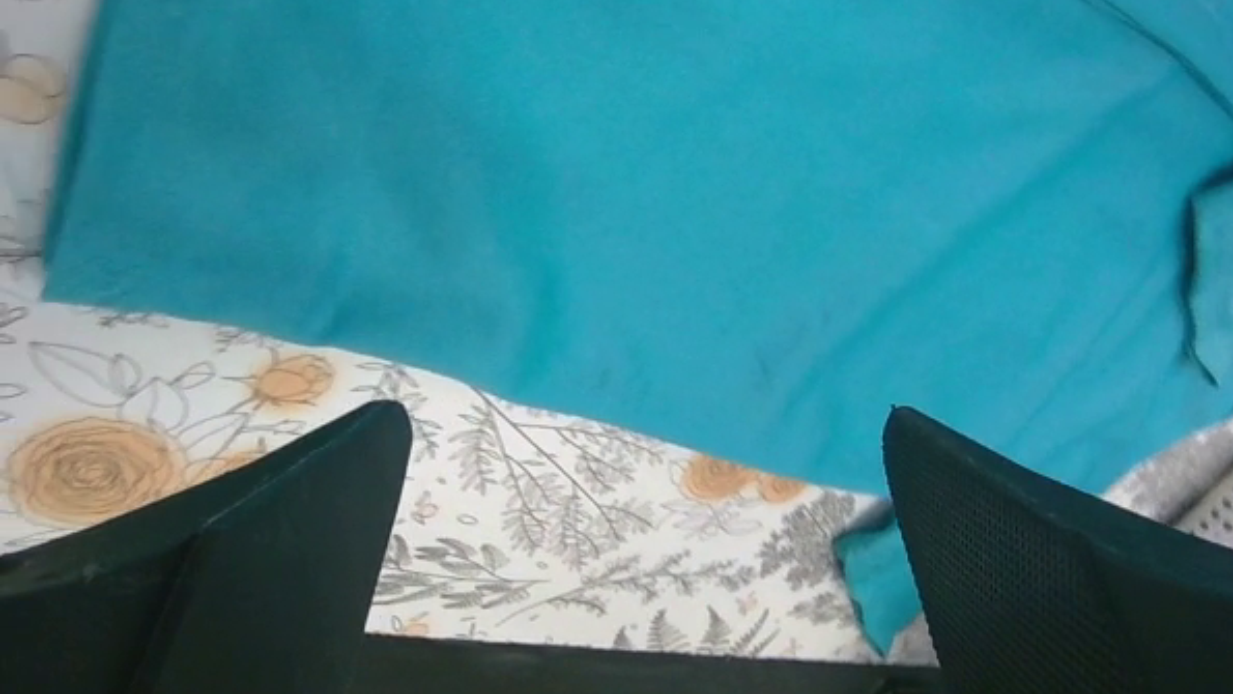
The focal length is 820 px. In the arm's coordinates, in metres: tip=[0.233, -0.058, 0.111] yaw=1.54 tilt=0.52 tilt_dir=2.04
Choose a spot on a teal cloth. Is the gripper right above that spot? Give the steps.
Teal cloth: pixel (697, 133)
Where the gripper would land: (487, 211)
Gap right in the image ≈ 0.062 m
Gap up in the image ≈ 0.011 m
Image right, in the arm's axes = (cos(yaw), sin(yaw)) = (cos(1.54), sin(1.54)) = (0.031, 1.000)
Image up, in the arm's axes = (-sin(yaw), cos(yaw)) = (-1.000, 0.031)
Move = gap right · image right + gap up · image up = 0.062 · (0.031, 1.000) + 0.011 · (-1.000, 0.031) = (-0.009, 0.062) m
Target = tip + move = (0.233, -0.058) + (-0.009, 0.062) = (0.224, 0.004) m
Distance to move = √((-0.009)² + 0.062²) = 0.063 m
Lined up (within 0.02 m)? 0.063 ≥ 0.02, so no
